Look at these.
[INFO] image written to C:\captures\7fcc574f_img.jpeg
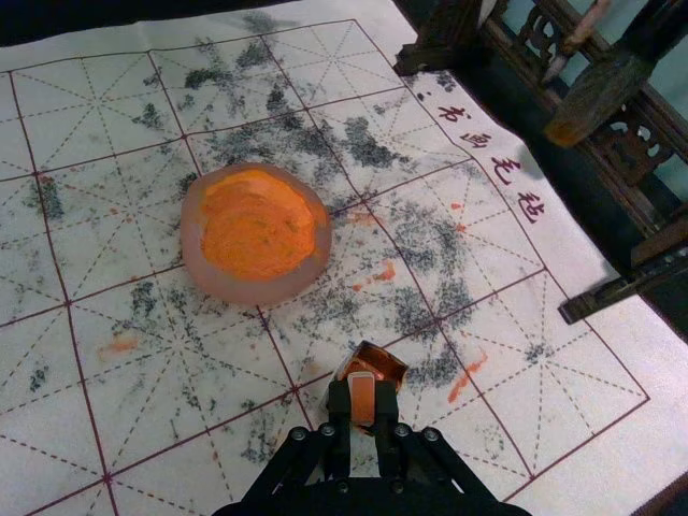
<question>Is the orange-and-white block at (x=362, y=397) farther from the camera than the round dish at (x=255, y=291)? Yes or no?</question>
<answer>no</answer>
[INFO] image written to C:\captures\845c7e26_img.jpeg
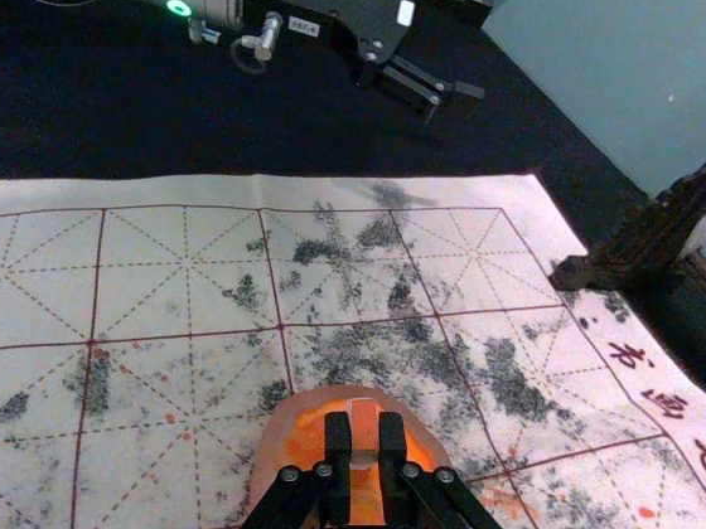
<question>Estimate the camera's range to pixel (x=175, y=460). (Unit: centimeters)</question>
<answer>approximately 21.8 centimetres</answer>
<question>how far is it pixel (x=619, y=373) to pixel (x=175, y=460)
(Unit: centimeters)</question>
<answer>approximately 25.8 centimetres</answer>
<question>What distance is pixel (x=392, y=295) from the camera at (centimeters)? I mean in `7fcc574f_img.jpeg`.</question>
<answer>approximately 26.9 centimetres</answer>
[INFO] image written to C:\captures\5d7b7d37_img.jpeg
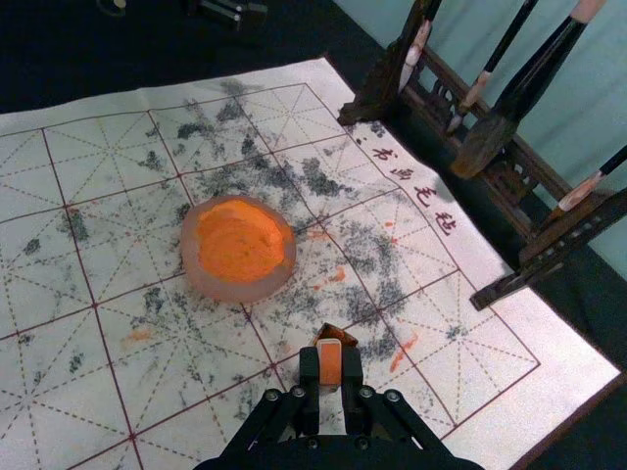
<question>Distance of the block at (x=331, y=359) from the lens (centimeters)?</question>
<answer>approximately 15.2 centimetres</answer>
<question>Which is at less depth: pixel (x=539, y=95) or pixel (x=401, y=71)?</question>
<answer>pixel (x=539, y=95)</answer>
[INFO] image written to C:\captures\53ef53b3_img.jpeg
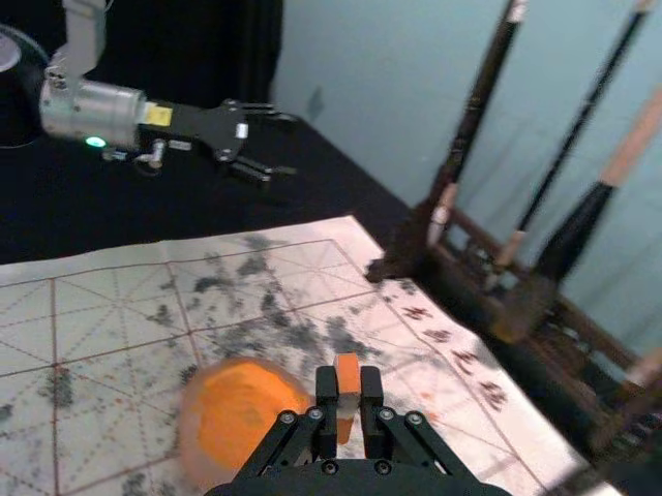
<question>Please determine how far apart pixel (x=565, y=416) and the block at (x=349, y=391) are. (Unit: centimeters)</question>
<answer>approximately 28.9 centimetres</answer>
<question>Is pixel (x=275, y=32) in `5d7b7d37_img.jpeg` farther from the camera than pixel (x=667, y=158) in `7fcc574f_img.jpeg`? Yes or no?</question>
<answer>yes</answer>
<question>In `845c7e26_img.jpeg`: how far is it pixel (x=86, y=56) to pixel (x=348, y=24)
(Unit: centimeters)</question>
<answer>approximately 28.2 centimetres</answer>
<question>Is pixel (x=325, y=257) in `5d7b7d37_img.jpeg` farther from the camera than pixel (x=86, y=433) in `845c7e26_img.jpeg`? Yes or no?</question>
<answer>yes</answer>
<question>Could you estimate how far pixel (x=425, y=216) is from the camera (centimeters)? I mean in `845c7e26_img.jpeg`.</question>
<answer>approximately 37.5 centimetres</answer>
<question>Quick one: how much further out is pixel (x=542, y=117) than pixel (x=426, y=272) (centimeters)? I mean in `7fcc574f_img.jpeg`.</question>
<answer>approximately 9.4 centimetres</answer>
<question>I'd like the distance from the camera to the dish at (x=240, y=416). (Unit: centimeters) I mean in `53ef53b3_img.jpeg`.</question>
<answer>approximately 28.0 centimetres</answer>
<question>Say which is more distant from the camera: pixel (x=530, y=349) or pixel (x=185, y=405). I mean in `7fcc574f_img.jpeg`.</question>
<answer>pixel (x=530, y=349)</answer>
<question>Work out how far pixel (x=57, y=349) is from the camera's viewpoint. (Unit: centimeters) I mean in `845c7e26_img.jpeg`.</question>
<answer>approximately 24.2 centimetres</answer>
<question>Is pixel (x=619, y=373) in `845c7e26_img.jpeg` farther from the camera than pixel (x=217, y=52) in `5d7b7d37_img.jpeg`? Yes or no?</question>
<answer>no</answer>
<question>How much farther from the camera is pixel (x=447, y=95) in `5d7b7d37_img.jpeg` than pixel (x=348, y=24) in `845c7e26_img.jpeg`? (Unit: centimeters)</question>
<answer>9.7 centimetres</answer>
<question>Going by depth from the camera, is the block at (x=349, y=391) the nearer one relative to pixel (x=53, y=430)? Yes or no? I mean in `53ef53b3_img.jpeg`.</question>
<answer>yes</answer>
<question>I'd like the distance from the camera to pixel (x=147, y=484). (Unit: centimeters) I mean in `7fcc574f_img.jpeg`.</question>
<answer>approximately 20.3 centimetres</answer>
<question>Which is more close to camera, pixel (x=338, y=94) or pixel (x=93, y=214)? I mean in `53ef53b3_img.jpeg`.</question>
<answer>pixel (x=93, y=214)</answer>
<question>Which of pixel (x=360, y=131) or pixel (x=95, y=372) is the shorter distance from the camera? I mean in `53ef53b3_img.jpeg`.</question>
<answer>pixel (x=95, y=372)</answer>
